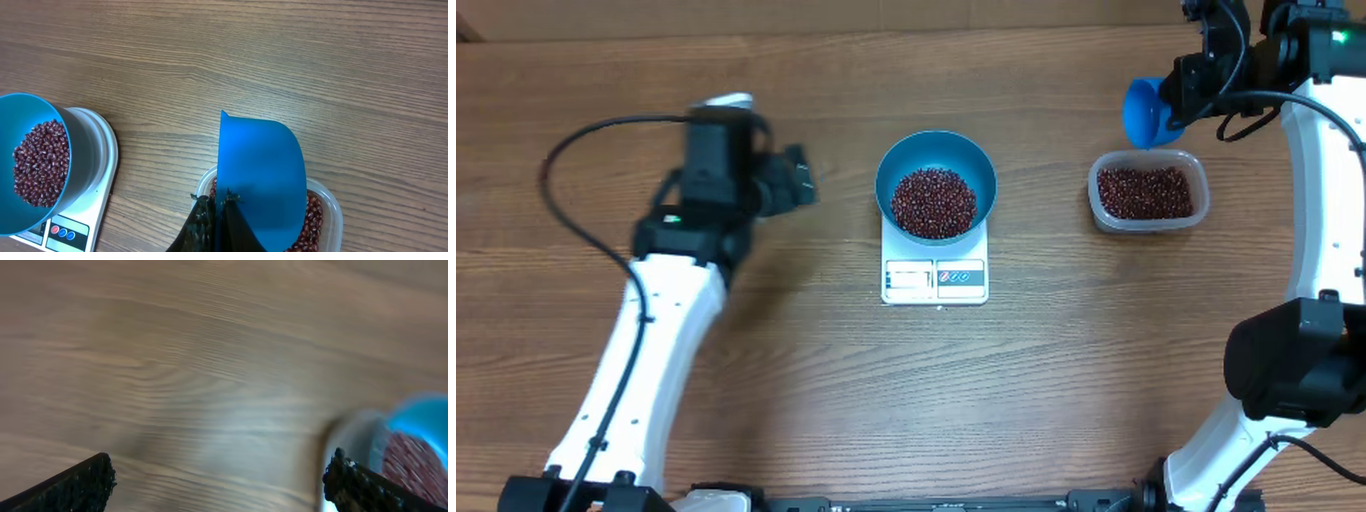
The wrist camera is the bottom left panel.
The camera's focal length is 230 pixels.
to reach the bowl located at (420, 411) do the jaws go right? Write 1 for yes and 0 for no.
1

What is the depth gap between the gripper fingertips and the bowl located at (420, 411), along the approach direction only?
13.8cm

